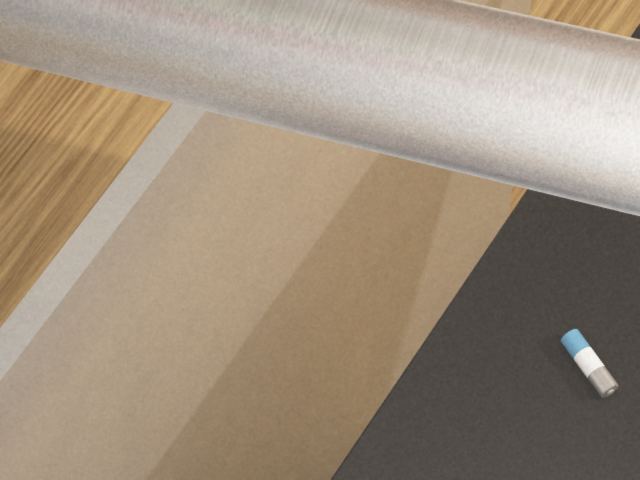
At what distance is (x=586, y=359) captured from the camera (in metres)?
1.563

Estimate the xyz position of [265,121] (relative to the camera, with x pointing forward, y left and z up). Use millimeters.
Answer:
(1012, 24, 53)

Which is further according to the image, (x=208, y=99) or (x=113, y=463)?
(x=113, y=463)

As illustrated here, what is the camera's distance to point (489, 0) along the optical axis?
1849 mm

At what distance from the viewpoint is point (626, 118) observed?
93.4 cm

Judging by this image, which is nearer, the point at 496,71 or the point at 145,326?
the point at 496,71

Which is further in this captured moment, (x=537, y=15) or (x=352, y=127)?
(x=537, y=15)

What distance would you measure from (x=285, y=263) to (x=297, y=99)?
2.382 feet

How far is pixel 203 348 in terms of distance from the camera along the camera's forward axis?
5.352ft

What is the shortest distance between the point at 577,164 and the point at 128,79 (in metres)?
0.211

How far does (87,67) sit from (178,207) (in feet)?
1.372

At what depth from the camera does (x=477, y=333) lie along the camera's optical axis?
1.589 metres

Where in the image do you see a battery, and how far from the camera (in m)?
[589,363], 1.562 m

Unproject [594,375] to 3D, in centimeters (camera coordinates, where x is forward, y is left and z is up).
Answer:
(155.8, -18.7, -9.3)

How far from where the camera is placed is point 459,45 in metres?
0.960

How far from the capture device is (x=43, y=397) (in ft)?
4.575

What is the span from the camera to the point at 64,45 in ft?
3.350

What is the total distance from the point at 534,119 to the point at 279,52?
0.116 metres
